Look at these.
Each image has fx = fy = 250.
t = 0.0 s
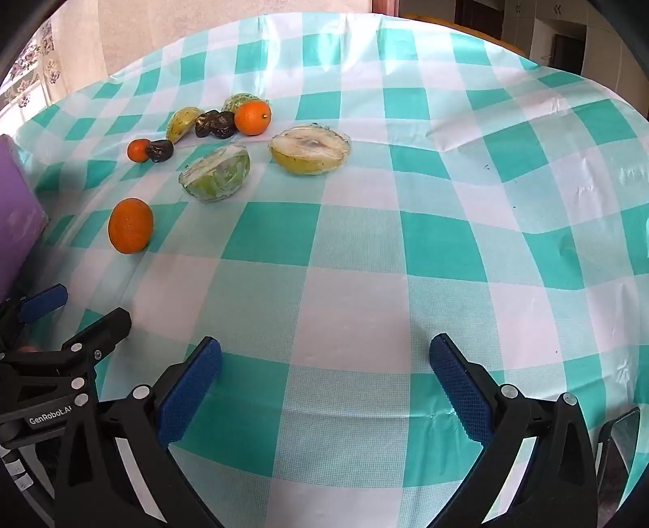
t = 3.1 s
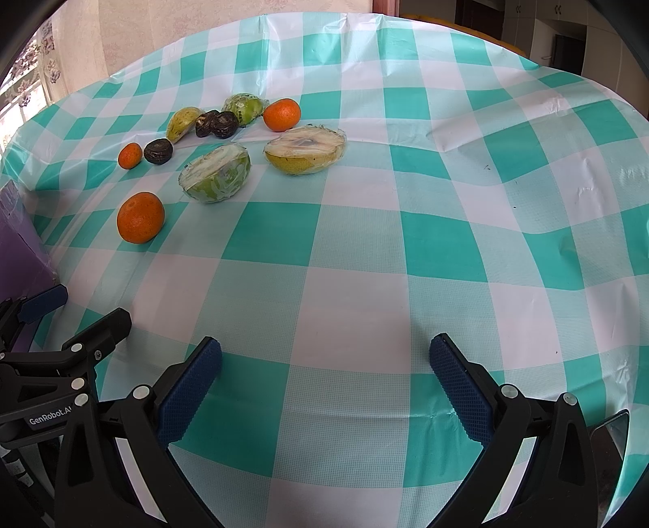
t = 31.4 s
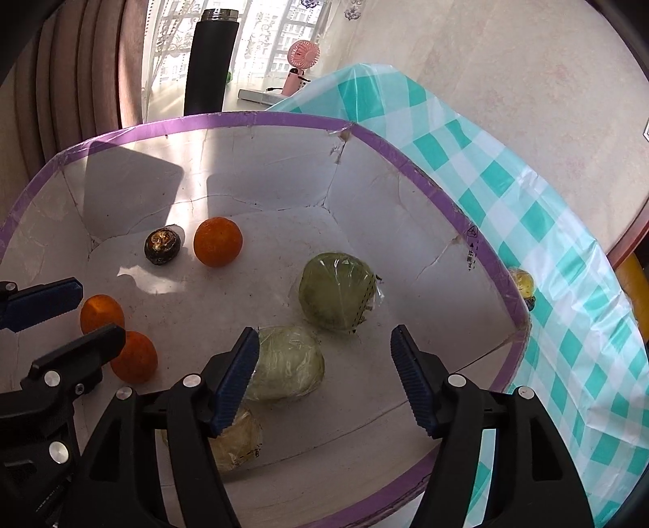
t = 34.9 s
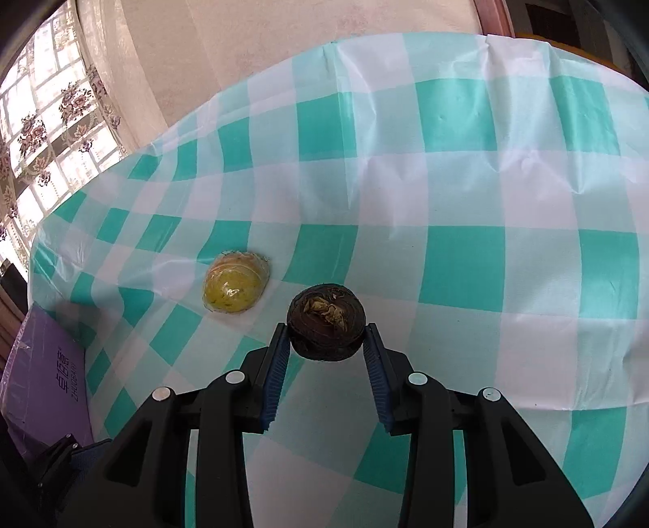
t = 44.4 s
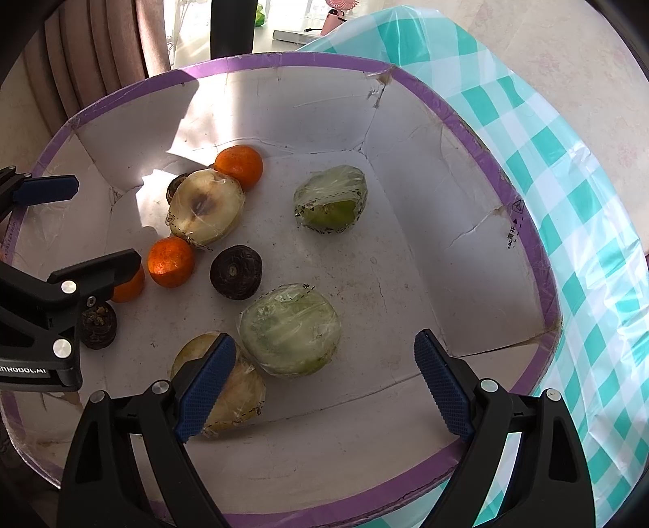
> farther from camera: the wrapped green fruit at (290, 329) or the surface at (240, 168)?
the surface at (240, 168)
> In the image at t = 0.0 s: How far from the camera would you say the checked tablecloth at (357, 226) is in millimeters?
165 mm
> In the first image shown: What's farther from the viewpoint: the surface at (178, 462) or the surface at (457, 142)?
the surface at (457, 142)
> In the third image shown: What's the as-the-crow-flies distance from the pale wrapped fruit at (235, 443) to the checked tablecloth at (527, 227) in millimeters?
522 mm
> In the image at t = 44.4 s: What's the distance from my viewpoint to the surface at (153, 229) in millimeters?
194 mm
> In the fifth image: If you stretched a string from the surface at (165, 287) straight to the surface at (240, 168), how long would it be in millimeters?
118 mm
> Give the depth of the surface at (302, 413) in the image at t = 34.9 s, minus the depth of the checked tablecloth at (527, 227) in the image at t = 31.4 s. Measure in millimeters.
-223 mm
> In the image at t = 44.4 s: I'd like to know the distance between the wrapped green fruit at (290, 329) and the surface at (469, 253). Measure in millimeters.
140 mm
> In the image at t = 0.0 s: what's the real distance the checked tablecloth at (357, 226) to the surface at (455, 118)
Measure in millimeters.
214 mm
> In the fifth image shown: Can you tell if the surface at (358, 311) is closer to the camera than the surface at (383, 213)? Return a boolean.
true
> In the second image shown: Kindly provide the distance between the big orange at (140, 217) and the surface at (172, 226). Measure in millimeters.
31 mm
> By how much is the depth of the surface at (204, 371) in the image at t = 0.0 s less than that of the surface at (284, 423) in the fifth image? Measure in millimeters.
58 mm
